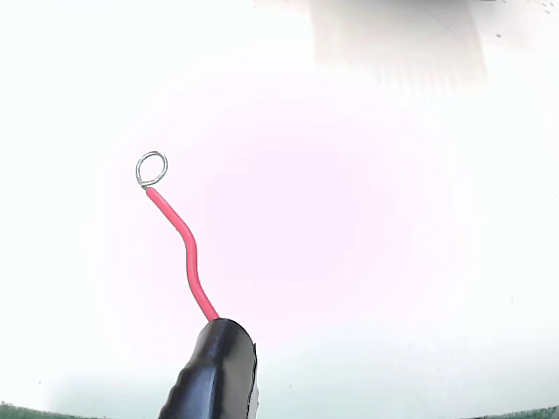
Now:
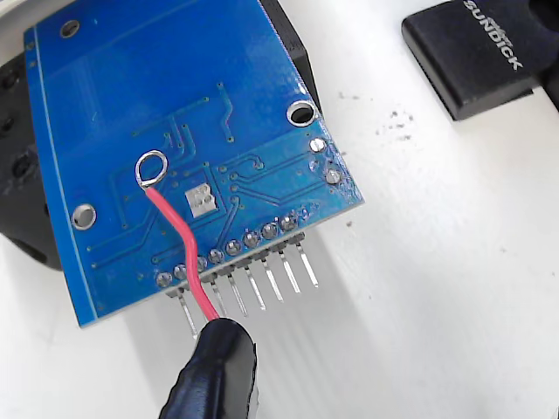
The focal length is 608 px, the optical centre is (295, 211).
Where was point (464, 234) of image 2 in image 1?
out of view
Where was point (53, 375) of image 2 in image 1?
[250, 47]
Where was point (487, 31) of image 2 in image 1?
out of view
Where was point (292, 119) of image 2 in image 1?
out of view
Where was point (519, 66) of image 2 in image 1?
out of view
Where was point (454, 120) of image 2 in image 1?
out of view
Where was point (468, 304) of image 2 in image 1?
out of view
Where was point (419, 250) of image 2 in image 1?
[545, 74]
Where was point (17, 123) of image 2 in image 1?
out of view
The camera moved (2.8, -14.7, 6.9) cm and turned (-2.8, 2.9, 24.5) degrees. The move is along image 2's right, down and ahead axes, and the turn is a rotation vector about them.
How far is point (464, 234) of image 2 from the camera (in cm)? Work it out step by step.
In image 1: out of view, so can't triangulate
Depth by eye ≈ 21.8 cm
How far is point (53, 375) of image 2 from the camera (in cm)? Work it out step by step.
In image 1: (250, 47)
Lens distortion: too large to triangulate
Depth by eye ≈ 22.5 cm
